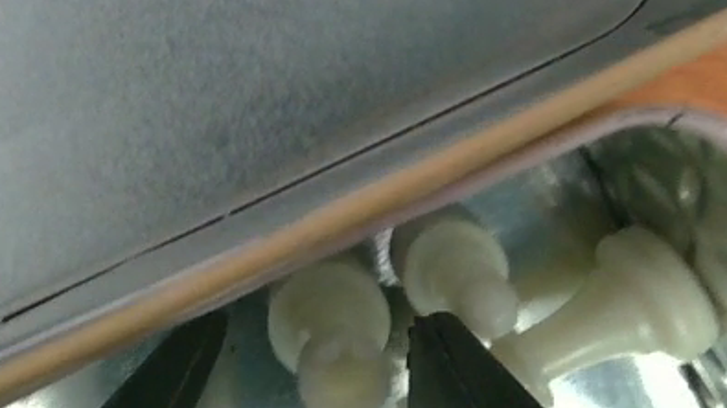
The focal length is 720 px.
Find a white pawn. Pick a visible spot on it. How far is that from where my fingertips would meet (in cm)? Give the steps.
Where the fingertips would meet: pixel (322, 360), depth ≈ 9.5 cm
White pawn: pixel (328, 311), depth ≈ 10.2 cm
Forward = object depth − fingertip depth = 10.2 − 9.5 = 0.7 cm
Right of the fingertips ≈ 0.1 cm
Down from the fingertips ≈ -0.5 cm
Straight-line distance = √(forward² + right² + down²) = √(0.7² + 0.1² + (-0.5)²) = 0.9 cm
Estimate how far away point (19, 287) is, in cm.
11.3
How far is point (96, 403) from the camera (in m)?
0.11
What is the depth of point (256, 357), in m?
0.11
